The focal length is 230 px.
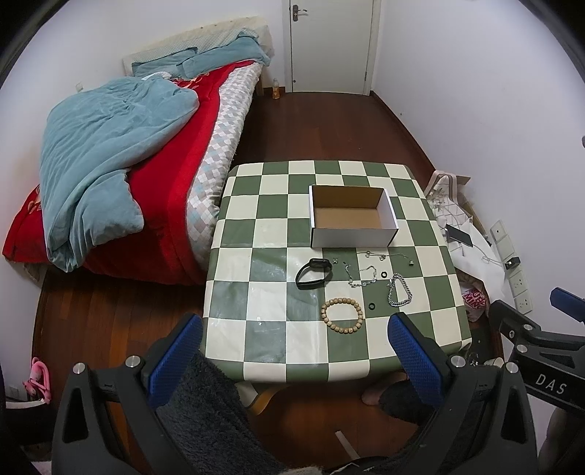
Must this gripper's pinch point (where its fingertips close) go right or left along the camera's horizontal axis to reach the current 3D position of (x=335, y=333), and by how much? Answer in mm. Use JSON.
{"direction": "right", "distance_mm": 76}

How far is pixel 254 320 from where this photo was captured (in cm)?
40.2

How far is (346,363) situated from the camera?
35.9 cm

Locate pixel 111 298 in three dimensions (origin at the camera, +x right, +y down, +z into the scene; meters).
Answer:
(-0.936, 0.258, 0.844)

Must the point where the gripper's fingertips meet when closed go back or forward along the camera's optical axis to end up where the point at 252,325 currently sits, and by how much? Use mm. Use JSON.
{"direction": "forward", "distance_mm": 268}

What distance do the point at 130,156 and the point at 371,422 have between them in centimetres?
122.0

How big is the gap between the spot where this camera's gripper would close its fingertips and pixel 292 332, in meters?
0.287

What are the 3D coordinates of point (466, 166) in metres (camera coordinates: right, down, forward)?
(0.933, -0.440, 0.891)

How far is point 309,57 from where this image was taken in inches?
64.45

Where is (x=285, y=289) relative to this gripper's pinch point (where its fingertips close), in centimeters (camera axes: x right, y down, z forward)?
(-1.8, 4.7, 30.6)

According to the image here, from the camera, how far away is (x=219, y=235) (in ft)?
1.654

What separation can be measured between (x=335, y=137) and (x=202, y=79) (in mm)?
1083

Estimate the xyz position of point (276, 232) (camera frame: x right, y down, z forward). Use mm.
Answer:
(-40, -34, 506)

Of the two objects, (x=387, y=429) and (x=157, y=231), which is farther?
(x=387, y=429)

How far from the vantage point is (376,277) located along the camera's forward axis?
0.446 m

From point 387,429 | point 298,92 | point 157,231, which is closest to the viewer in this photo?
point 157,231

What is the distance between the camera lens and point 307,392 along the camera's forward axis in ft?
2.220

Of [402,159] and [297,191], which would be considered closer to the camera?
[297,191]

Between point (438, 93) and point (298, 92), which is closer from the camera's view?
point (438, 93)

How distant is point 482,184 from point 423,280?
2.753ft

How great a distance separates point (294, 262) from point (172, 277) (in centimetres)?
44.6

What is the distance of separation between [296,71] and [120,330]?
256.9cm

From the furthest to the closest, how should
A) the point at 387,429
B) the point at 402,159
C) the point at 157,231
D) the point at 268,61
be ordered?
the point at 268,61 → the point at 402,159 → the point at 387,429 → the point at 157,231

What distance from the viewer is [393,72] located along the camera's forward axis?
54.66 inches

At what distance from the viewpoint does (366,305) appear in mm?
416

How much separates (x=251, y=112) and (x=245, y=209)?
5.489ft

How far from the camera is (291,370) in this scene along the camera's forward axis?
13.93 inches
